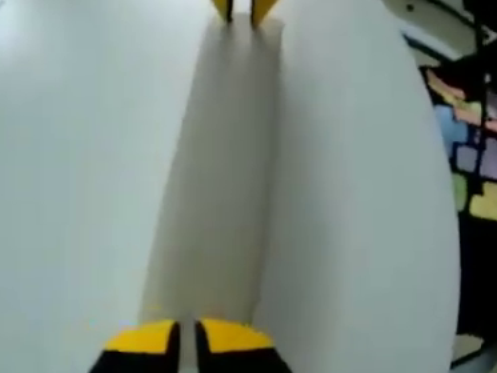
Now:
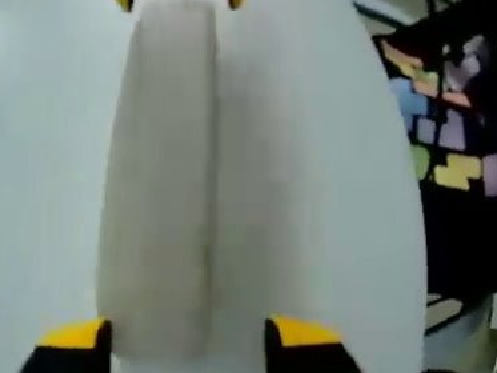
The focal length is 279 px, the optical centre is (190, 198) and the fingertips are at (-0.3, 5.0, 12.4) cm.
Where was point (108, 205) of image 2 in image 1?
[170, 206]
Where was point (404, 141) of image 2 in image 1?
[444, 168]
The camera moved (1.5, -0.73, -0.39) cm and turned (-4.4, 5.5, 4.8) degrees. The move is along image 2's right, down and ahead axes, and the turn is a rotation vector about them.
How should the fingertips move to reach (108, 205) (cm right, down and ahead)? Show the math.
In image 1: (170, 206)
Lens distortion: too large to triangulate
Depth by eye ≈ 14.4 cm
Right of the camera = (x - centre x) × depth / focal length = (108 - 190) × 14.4 / 279 = -4.2 cm
Down from the camera = (y - centre y) × depth / focal length = (205 - 198) × 14.4 / 279 = 0.4 cm
Offset = (right, down, depth) - fingertips = (-4.2, 0.4, 14.4) - (-0.3, 5.0, 12.4) = (-3.9, -4.6, 2.0) cm
If I closed now, would that point be between the fingertips? no
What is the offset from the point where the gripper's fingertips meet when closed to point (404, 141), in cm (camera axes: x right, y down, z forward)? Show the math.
In image 1: (444, 168)
Lens distortion: too large to triangulate
Depth by eye ≈ 17.1 cm
Right of the camera ≈ 17.2 cm
Down from the camera ≈ -4.5 cm
Offset = (right, down, depth) - fingertips = (17.2, -4.5, 17.1) - (-0.3, 5.0, 12.4) = (17.5, -9.5, 4.7) cm
If I closed now, would that point be between the fingertips? no
